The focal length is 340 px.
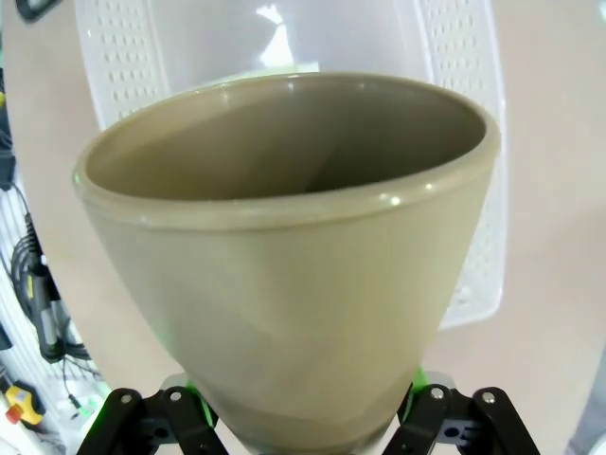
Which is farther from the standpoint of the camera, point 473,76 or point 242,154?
point 473,76

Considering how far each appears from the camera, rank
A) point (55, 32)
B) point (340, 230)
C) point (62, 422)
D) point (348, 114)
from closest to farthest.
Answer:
point (340, 230), point (348, 114), point (55, 32), point (62, 422)

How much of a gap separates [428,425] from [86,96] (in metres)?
0.323

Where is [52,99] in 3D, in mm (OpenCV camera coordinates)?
(-235, -127, 236)

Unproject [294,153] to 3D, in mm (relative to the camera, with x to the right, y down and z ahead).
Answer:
(-5, -30, 121)

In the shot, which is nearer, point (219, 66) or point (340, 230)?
point (340, 230)

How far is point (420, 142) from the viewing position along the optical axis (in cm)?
9.7

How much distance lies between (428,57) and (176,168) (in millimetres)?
207

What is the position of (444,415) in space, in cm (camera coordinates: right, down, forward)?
(3.9, 5.1, 8.5)

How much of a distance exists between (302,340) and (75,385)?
683 mm

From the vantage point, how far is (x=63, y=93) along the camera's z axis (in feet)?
0.770

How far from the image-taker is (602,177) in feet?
0.775

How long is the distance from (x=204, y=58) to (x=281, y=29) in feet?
0.199

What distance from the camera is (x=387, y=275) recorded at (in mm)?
55

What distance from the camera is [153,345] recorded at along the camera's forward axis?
307mm

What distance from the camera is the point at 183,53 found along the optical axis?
0.225m

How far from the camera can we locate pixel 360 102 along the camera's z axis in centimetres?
10.8

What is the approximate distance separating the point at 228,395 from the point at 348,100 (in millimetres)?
97

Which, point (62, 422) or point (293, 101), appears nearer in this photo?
point (293, 101)

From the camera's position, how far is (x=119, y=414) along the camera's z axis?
80mm

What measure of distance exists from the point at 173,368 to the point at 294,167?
279mm

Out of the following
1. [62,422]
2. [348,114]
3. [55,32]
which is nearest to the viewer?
[348,114]

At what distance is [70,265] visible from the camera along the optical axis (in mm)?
285
